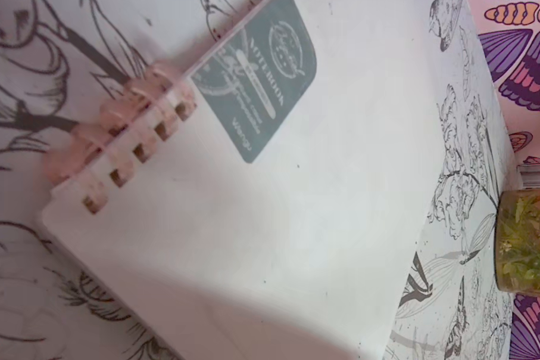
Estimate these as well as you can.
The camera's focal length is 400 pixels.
Prompt: From this photo, how wide is the dark grey label?
A. 1.1cm B. 1.9cm C. 3.4cm D. 6.1cm
Response: C.

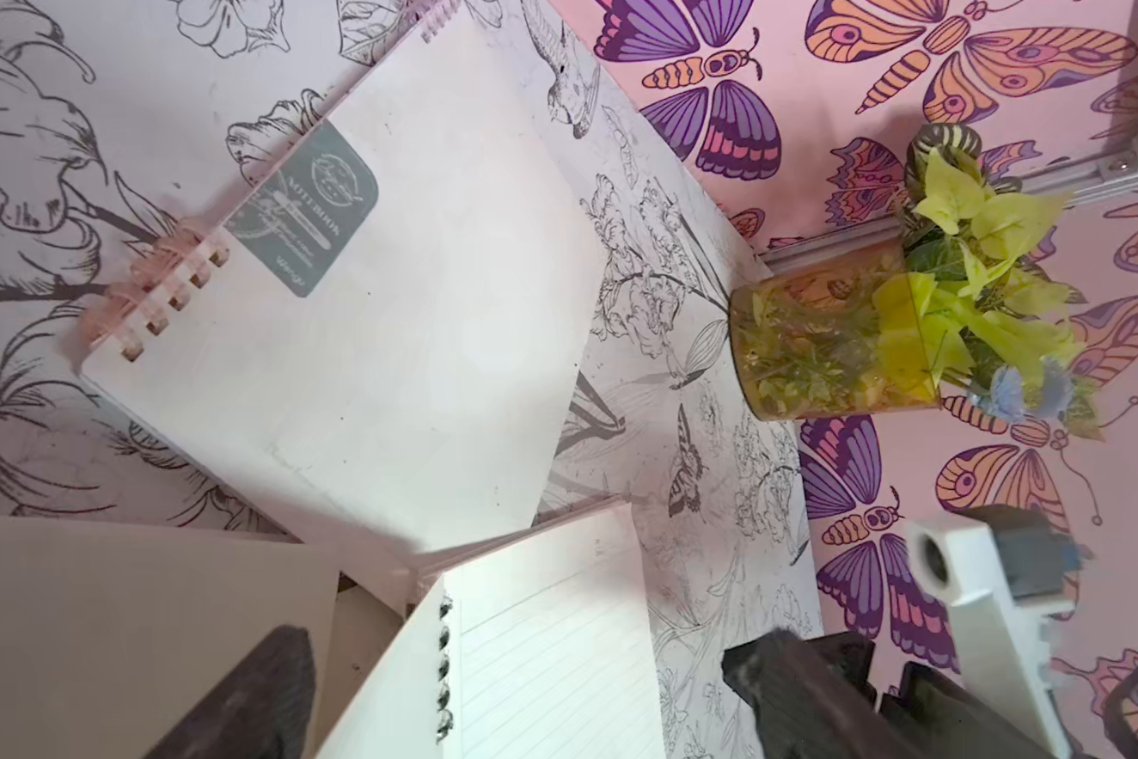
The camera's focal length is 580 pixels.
Prompt: From this photo, how wide is the notebook near <345, 346>?
A. 17.6cm B. 32.9cm
Response: A.

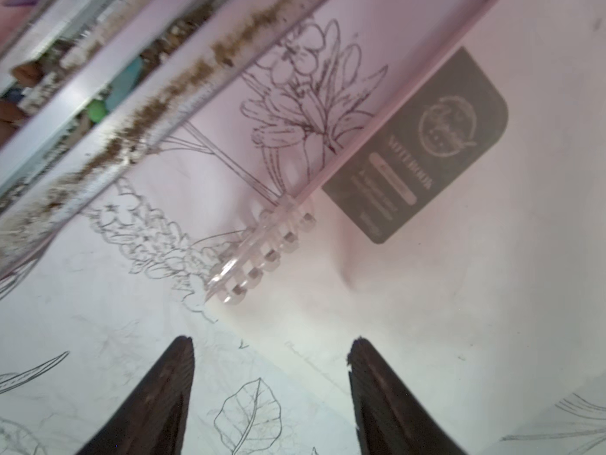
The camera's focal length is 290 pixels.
Prompt: From this photo, how wide is the grey label?
A. 9.7cm B. 3.1cm C. 1.7cm D. 5.5cm
Response: B.

